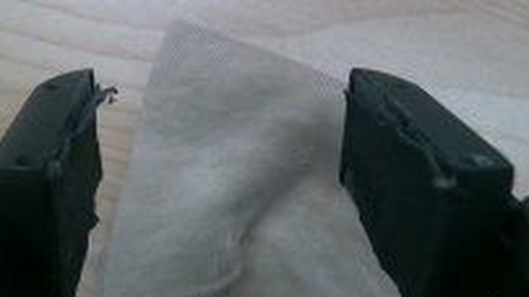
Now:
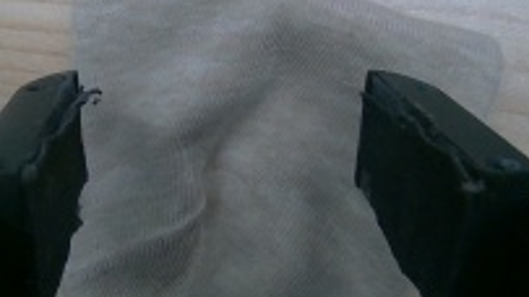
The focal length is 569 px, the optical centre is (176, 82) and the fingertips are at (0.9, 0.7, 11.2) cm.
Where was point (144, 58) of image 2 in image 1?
[202, 135]
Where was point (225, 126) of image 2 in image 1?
[264, 202]
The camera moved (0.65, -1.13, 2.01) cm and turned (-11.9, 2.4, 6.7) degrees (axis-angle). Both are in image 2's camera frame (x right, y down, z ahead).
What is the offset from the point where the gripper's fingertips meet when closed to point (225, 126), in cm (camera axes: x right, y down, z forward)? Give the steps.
Same point in image 1: (264, 202)
Lens distortion: small
Without the rotation = (264, 202) rotated by (11.9, -2.4, -6.7) degrees = (244, 73)
Disparity in y = 73 - 126 = -53 px
Pixels from centre = 73 - 82 = -9 px
Depth = (focal length * move down - pixels from centre * move ahead) / disparity = (569 * (-1.13) - (-9) * 2.01) / (-53) = (-642.97 - (-18.09)) / (-53) = -624.88 / (-53) = 11.8 cm
Right of the camera = (x - centre x) * depth / focal length = (225 - 176) * 11.8 / 569 = 1.0 cm
Down from the camera = (y - centre y) * depth / focal length = (126 - 82) * 11.8 / 569 = 0.9 cm
From the fingertips = (right, down, depth) - fingertips = (1.0, 0.9, 11.8) - (0.9, 0.7, 11.2) = (0.1, 0.2, 0.6) cm
Is that point where the fingertips would close? yes
